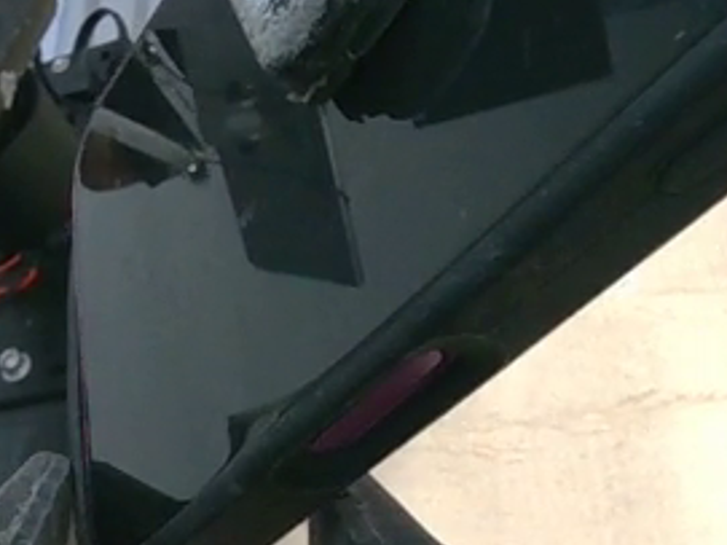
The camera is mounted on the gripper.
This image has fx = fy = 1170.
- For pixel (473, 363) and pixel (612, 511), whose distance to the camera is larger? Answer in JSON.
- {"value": "pixel (612, 511)"}
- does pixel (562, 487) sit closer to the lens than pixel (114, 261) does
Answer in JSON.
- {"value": false}
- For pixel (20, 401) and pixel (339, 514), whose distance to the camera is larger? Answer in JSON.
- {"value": "pixel (20, 401)"}
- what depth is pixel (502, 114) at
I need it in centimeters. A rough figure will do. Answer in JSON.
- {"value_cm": 9}
